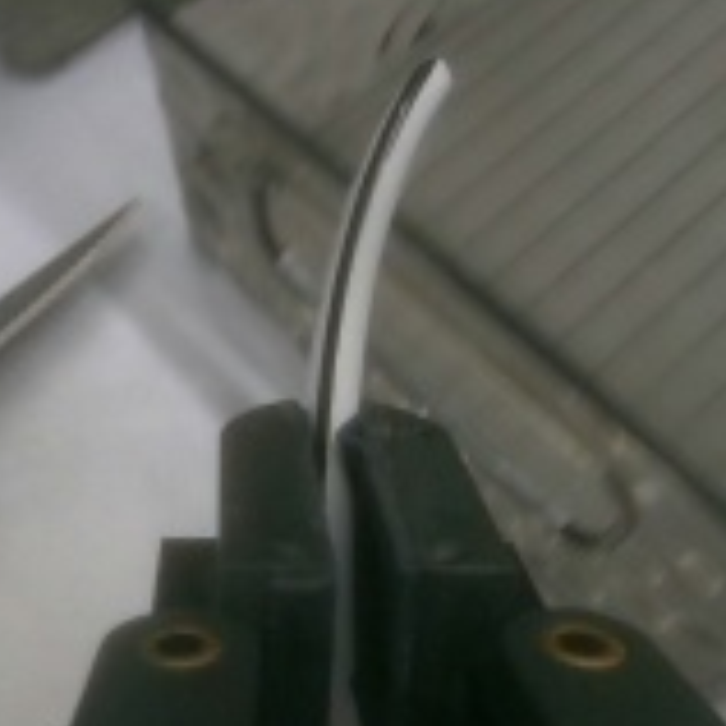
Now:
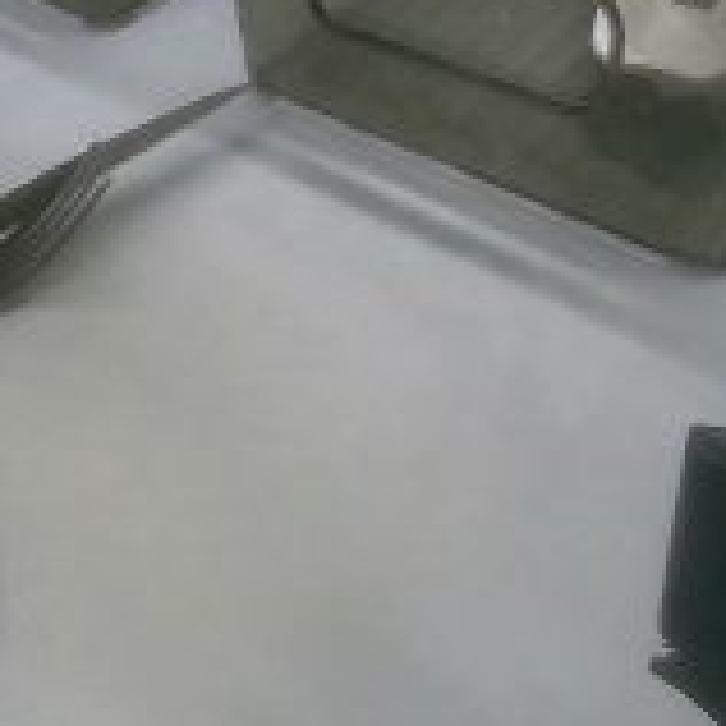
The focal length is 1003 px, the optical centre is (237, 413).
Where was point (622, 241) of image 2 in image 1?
hidden
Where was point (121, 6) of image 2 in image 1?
[50, 50]
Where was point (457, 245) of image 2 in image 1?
hidden
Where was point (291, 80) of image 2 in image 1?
[238, 263]
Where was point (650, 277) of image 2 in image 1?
hidden
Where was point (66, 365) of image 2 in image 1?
out of view
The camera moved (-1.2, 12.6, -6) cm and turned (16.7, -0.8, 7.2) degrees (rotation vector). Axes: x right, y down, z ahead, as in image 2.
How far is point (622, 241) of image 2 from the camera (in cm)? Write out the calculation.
Match in image 1: hidden, so can't triangulate
Estimated depth ≈ 23.8 cm
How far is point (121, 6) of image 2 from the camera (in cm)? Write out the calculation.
Match in image 1: (50, 50)
Lens distortion: small
With the camera's turn undone = (50, 50) rotated by (-16.7, 0.8, -7.2) degrees = (51, 380)
Shift in y = 380 − 6 = 374 px
Pixels from centre = 380 − 413 = -33 px
Depth = (focal length × move down − pixels from centre × move ahead) ÷ shift = (1003 × 12.6 − (-33) × (-6)) ÷ 374 = (12637.8 − 198) ÷ 374 = 12439.8 ÷ 374 = 33.3 cm
